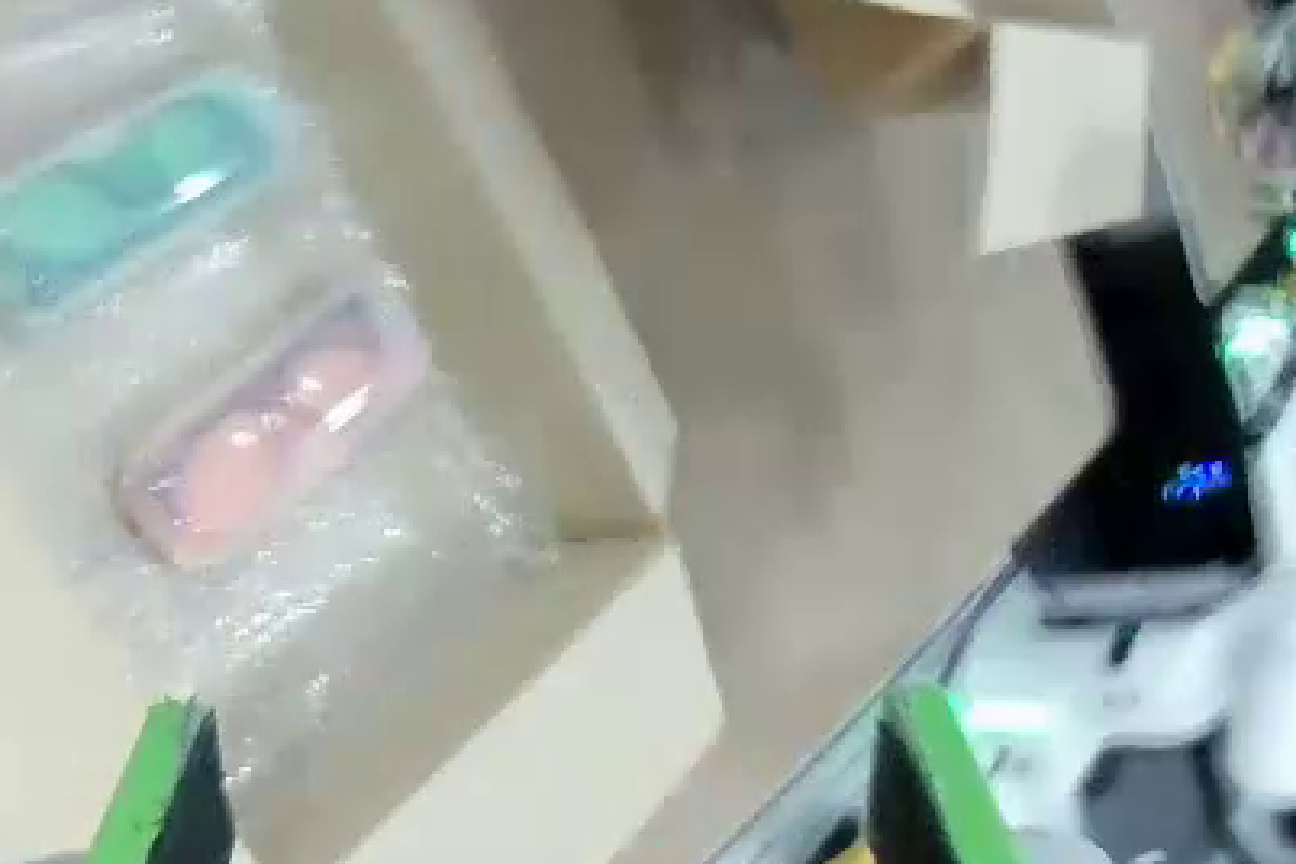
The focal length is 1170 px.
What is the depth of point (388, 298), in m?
0.568
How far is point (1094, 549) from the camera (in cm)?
265.1
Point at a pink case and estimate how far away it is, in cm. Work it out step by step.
Position in the image: (230, 462)
Edge pixels: (238, 382), (319, 482)
Apparent span = sqrt((319 - 238)^2 + (482 - 382)^2) = 129 px
Physical span: about 6.1 cm
Depth = focal length * physical span / apparent span = 1170 * 6.1 / 129 = 55.3 cm
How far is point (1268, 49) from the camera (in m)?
2.491
